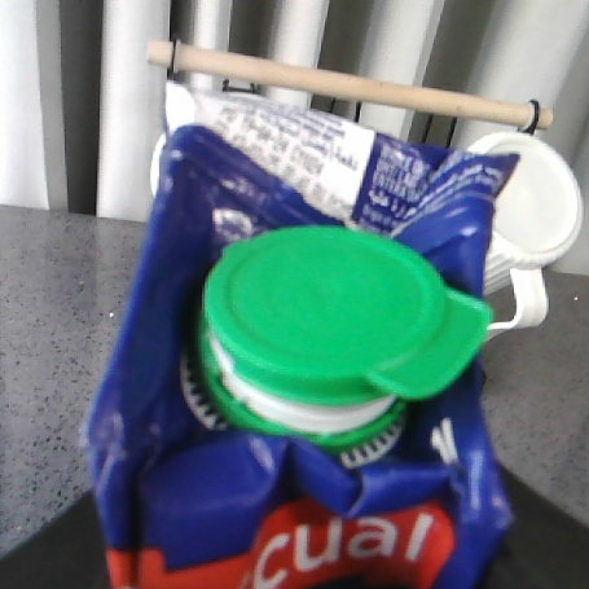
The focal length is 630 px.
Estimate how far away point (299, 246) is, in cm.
7.9
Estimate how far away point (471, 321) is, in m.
0.073
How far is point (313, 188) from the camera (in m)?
0.091
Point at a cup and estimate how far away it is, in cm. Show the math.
Pixel: (539, 207)
Endpoints: (520, 134), (540, 322)
Span in the image = √((540 - 520)² + (322 - 134)²) = 189 px
Physical span ≈ 10.3 cm
Depth = focal length × physical span / span in the image = 630 × 10.3 / 189 = 34.3 cm
